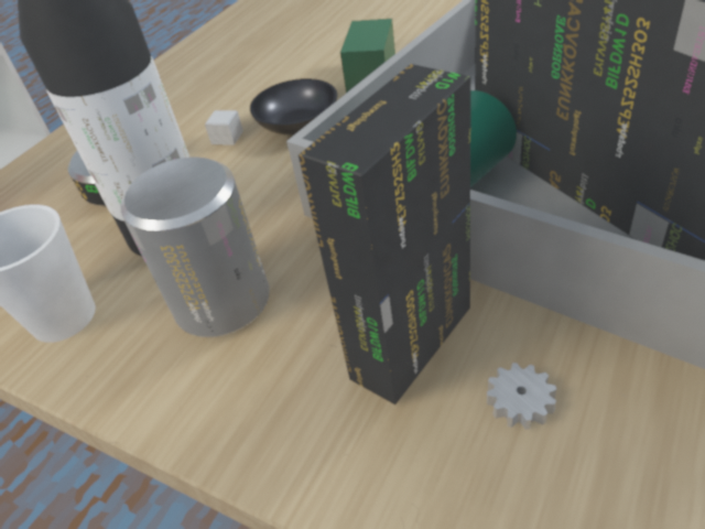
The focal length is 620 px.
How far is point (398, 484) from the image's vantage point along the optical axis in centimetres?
34.8

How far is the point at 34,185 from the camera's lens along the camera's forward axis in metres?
0.624

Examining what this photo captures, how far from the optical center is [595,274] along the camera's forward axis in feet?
1.243

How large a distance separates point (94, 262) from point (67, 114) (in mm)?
142

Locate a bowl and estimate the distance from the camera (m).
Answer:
[292,104], 0.660 m

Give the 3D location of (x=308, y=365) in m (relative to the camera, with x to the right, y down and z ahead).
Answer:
(-0.029, 0.068, 0.416)

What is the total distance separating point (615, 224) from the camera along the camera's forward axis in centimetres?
46.6

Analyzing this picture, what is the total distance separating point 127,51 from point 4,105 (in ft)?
4.043

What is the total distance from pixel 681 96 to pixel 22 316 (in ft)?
1.497

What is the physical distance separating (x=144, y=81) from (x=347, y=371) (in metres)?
0.246

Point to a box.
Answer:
[396, 224]

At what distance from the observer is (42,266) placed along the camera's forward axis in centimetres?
41.3

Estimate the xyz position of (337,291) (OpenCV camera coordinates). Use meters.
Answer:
(-0.008, 0.015, 0.338)

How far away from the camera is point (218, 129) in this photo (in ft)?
2.026

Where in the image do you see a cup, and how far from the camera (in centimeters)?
(43,276), 41.8 centimeters

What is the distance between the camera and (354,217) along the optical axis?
0.285 metres

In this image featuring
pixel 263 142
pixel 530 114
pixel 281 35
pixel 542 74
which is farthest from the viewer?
pixel 281 35

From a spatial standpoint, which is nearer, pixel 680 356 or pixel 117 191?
pixel 680 356

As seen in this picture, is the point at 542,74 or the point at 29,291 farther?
the point at 542,74

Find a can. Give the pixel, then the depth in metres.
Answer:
[197, 245], 0.382 metres

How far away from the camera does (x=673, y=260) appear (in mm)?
340
